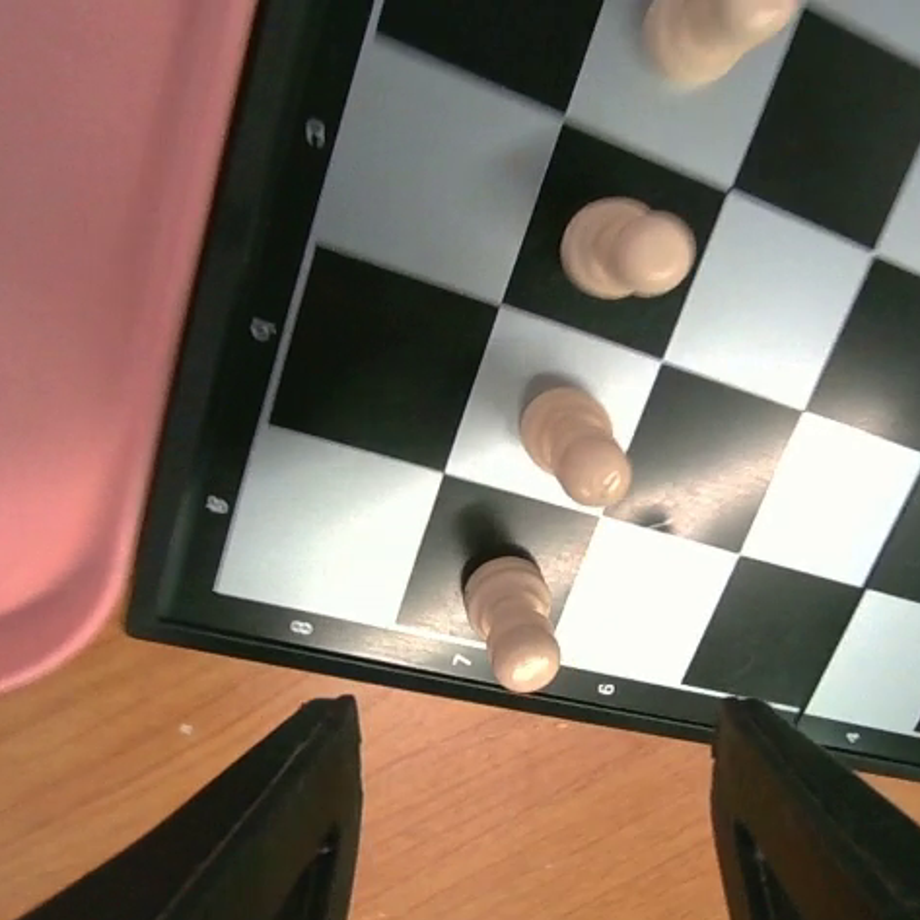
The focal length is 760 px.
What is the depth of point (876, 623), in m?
0.17
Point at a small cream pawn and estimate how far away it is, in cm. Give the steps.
Pixel: (508, 592)
Opposite edges: (481, 636), (549, 613)
Size in the image = sqrt((549 - 481)^2 + (636 - 613)^2) = 72 px
True size ≈ 1.3 cm
Depth = focal length * true size / size in the image = 760 * 1.3 / 72 = 13.7 cm
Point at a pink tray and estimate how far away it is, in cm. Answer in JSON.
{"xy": [70, 115], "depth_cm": 11.9}
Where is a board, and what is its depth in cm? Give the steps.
Pixel: (887, 413)
Opposite edges: (646, 57), (646, 728)
Size in the image = 728 - 57 = 671 px
True size ≈ 12.9 cm
Depth = focal length * true size / size in the image = 760 * 12.9 / 671 = 14.6 cm
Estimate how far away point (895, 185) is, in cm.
13.7
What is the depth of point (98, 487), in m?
0.14
